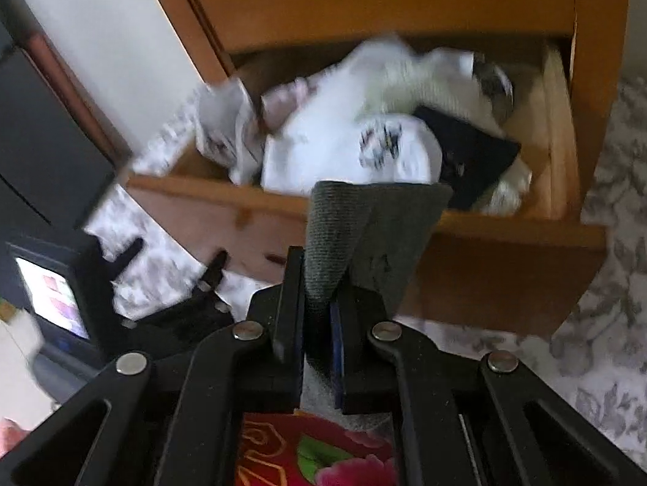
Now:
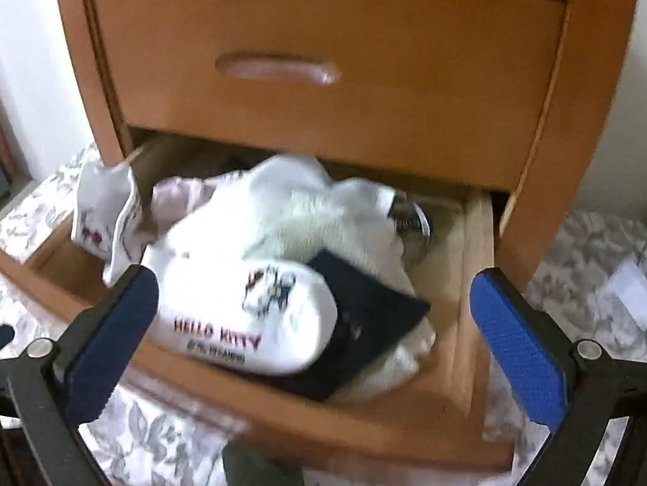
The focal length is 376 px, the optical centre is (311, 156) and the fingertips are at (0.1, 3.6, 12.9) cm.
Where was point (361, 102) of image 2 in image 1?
out of view
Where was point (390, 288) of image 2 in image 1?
[484, 132]
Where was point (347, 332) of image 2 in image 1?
[453, 170]
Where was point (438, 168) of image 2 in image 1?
[503, 23]
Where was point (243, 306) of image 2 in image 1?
[361, 160]
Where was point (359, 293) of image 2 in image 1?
[457, 137]
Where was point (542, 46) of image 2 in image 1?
out of view
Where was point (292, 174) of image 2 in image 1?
[381, 52]
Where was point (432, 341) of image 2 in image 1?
[530, 179]
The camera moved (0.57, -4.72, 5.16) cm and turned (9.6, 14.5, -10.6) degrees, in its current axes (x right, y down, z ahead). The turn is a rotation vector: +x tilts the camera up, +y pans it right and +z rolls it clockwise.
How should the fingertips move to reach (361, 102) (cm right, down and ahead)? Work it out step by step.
In image 1: out of view, so can't triangulate
Estimated depth: about 26.3 cm
Right of the camera: about 3.6 cm
Down from the camera: about -3.9 cm
Offset = (right, down, depth) - fingertips = (3.6, -3.9, 26.3) - (0.1, 3.6, 12.9) = (3.5, -7.5, 13.4) cm
Is that point where the fingertips would close? no
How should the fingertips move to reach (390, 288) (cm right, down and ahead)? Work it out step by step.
In image 1: (484, 132)
Lens distortion: too large to triangulate
Estimated depth: about 25.7 cm
Right of the camera: about 5.8 cm
Down from the camera: about 9.6 cm
Offset = (right, down, depth) - fingertips = (5.8, 9.6, 25.7) - (0.1, 3.6, 12.9) = (5.7, 6.0, 12.8) cm
Is that point where the fingertips would close? no
